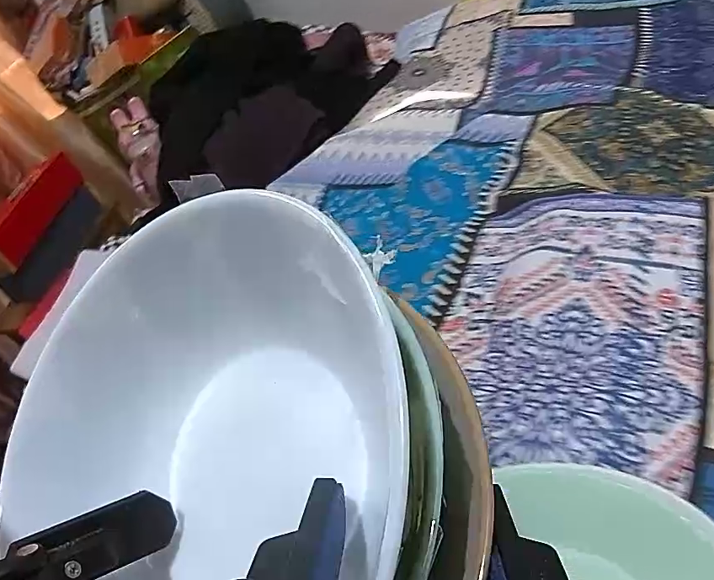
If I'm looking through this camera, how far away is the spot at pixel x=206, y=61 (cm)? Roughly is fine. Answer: Approx. 74 centimetres.
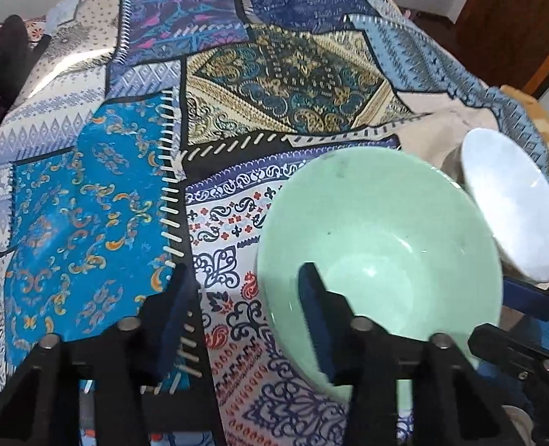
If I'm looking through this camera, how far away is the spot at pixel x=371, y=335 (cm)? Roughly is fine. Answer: Approx. 8 centimetres.
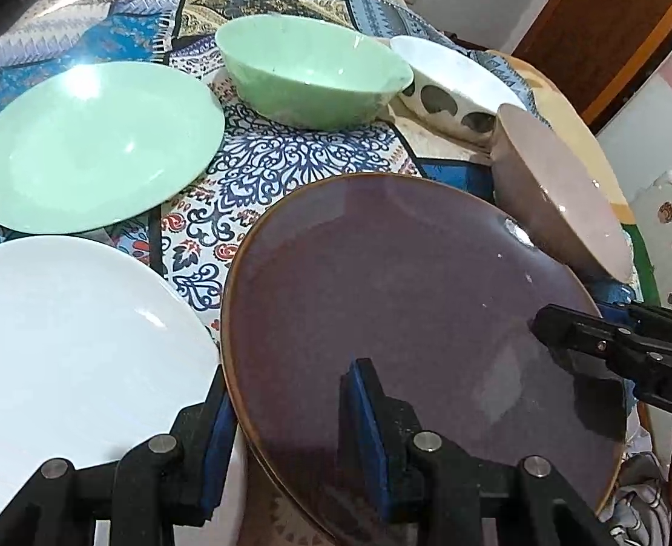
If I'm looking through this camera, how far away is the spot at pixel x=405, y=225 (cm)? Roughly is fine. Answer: Approx. 18 centimetres.
